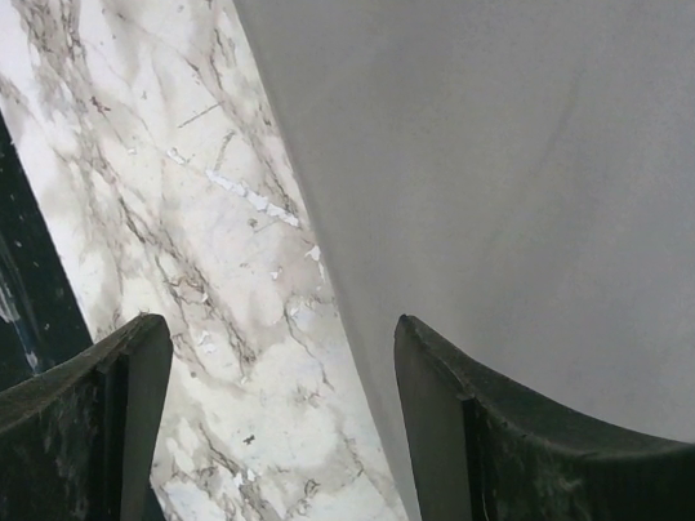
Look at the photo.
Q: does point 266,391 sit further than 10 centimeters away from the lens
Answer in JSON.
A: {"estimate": true}
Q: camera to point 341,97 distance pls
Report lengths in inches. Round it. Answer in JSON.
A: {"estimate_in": 10}
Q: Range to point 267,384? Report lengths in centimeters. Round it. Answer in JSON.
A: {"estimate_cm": 33}
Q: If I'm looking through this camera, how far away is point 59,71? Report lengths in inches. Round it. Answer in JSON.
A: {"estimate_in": 12}
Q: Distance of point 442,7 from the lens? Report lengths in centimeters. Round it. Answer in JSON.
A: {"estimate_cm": 24}
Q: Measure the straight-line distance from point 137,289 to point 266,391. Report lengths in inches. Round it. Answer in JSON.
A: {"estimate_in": 4}
